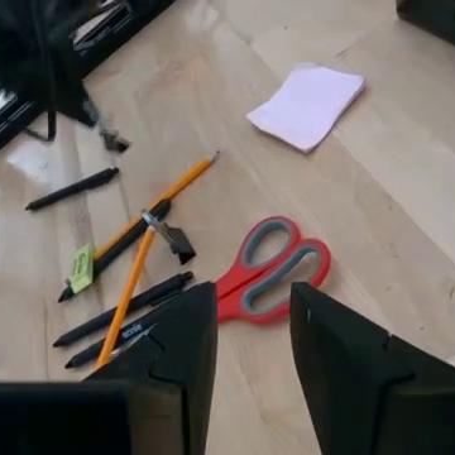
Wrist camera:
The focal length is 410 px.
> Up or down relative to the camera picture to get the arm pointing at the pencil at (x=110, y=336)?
Down
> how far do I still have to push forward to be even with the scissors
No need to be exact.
15cm
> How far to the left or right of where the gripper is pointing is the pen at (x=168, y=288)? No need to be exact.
4cm left
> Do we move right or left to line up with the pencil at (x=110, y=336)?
Left
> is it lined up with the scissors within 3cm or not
No
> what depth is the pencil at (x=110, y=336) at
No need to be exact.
31cm
